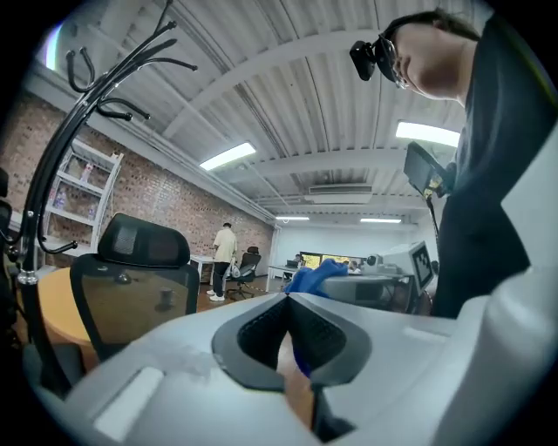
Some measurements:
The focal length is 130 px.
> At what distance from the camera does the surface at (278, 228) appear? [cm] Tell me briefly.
The estimated depth of the surface at (278, 228) from the camera is 518.0 cm.
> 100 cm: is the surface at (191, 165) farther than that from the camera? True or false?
true
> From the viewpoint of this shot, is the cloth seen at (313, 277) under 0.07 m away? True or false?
false
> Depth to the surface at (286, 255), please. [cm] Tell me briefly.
From the viewpoint of this photo, the surface at (286, 255) is 494.0 cm away.
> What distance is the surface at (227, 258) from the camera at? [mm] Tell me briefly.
The surface at (227, 258) sits 2469 mm from the camera.
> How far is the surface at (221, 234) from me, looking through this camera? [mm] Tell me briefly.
Measured from the camera, the surface at (221, 234) is 2526 mm away.
